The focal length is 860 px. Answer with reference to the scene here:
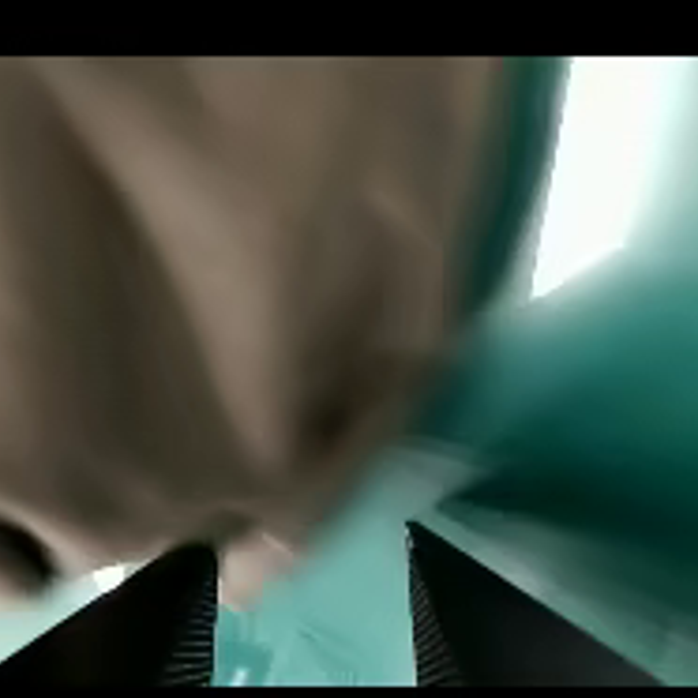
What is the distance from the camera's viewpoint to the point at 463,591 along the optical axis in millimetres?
130

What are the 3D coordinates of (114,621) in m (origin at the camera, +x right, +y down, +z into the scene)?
(-0.033, 0.038, 0.117)

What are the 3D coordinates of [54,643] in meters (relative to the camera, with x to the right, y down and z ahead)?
(-0.039, 0.039, 0.109)

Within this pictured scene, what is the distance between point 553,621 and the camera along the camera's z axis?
11.9cm

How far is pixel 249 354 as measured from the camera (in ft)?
0.40

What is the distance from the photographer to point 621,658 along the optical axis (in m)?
0.11

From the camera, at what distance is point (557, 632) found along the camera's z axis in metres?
0.12

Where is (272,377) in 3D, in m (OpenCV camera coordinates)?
(-0.011, 0.004, 0.123)

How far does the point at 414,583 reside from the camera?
0.15 meters

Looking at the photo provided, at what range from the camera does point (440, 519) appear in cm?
16.0

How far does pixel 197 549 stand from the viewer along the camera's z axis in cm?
14.6

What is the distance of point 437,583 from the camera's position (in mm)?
137
